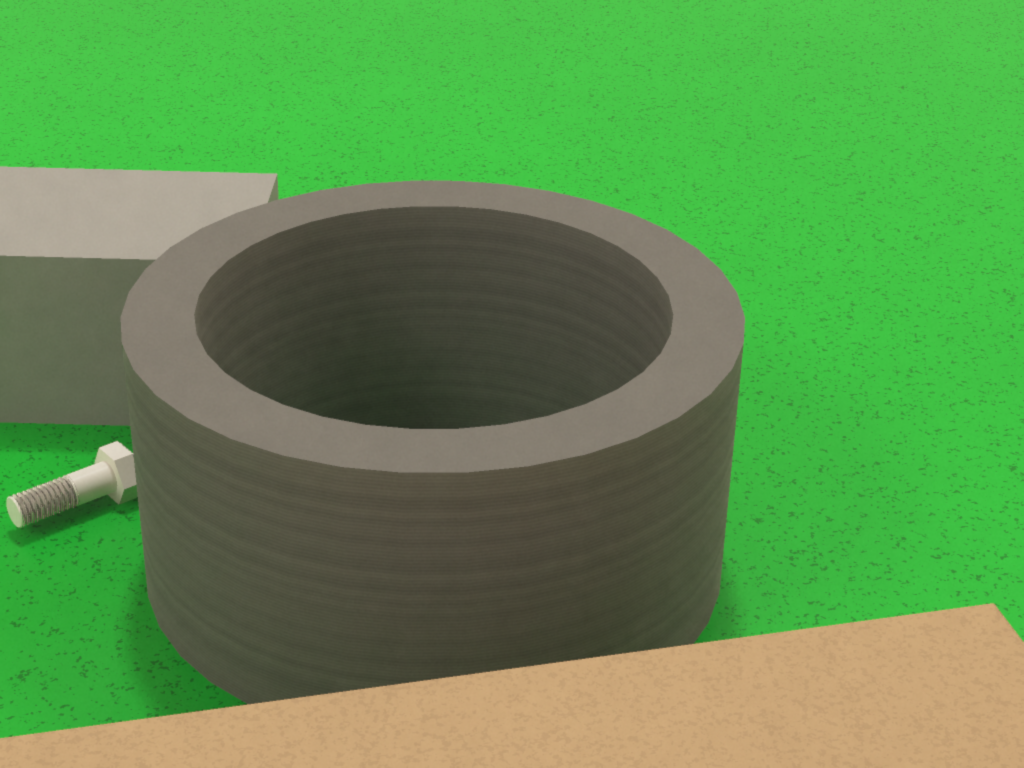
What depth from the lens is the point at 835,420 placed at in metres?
0.348

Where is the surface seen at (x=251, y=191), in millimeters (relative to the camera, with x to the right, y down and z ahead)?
(-51, -38, 350)

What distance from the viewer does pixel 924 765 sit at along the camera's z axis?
209 millimetres

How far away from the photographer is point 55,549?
30.5 centimetres

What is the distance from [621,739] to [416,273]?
13.0 cm

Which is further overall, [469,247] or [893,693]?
[469,247]

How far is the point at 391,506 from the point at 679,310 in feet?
0.214

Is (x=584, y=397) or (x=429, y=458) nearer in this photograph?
(x=429, y=458)

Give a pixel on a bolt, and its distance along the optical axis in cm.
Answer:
(78, 487), 31.0 cm

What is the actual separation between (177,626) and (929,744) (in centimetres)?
12.2

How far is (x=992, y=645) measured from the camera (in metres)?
0.229

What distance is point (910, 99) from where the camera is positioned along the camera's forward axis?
19.70 inches

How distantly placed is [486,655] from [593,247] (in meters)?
0.083

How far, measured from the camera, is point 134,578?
0.298 metres

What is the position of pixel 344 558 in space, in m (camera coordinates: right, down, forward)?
(-0.024, 0.025, 0.249)

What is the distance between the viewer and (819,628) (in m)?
0.232

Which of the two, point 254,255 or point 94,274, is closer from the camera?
point 254,255

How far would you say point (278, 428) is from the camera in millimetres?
250
